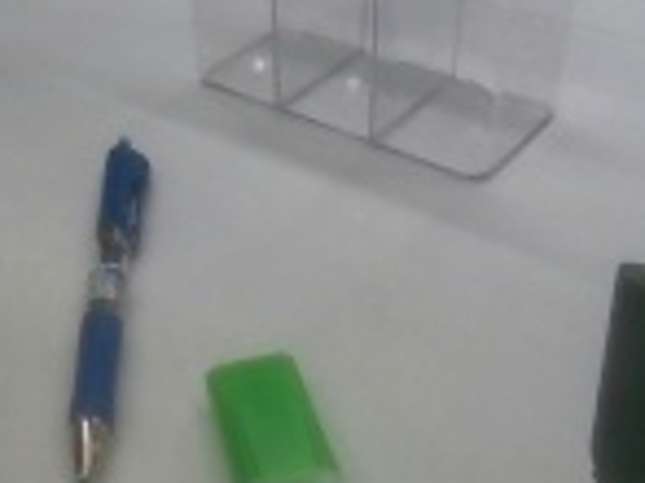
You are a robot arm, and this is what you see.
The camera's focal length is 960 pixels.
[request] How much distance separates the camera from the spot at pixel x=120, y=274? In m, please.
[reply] 0.274 meters
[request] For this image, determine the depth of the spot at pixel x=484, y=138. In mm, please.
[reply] 315 millimeters
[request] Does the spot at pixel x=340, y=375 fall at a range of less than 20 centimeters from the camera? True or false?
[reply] False
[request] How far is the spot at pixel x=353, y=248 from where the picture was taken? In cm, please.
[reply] 29.9 centimeters
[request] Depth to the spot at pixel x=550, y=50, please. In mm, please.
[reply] 330 millimeters
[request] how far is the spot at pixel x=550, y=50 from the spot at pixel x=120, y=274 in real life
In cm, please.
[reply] 16.3 centimeters
